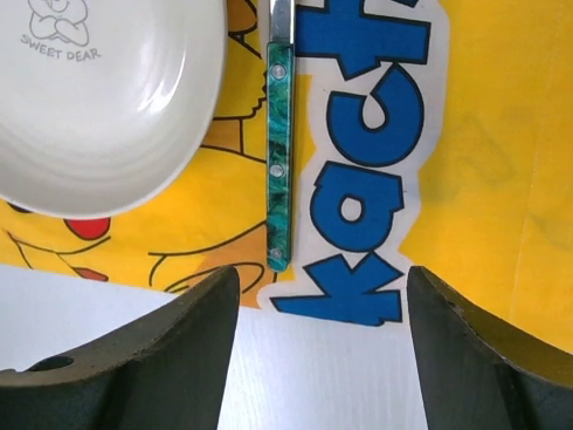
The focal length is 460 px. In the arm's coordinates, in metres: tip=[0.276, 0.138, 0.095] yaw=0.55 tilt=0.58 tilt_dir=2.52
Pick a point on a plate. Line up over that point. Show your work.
Plate: at (88, 55)
Going straight down, the gripper lands at: (364, 198)
Offset right in the image ≈ -0.140 m
Offset up in the image ≈ 0.065 m
Image right, in the arm's axes = (cos(yaw), sin(yaw)) = (cos(0.55), sin(0.55)) = (0.853, 0.523)
Image up, in the arm's axes = (-sin(yaw), cos(yaw)) = (-0.523, 0.853)
Move = offset right · image right + offset up · image up = -0.140 · (0.853, 0.523) + 0.065 · (-0.523, 0.853) = (-0.153, -0.018) m
Target = tip + move = (0.276, 0.138) + (-0.153, -0.018) = (0.123, 0.120) m
Length of the move = √((-0.153)² + (-0.018)²) = 0.154 m
Already lined up (within 0.02 m)? 0.154 ≥ 0.02, so no
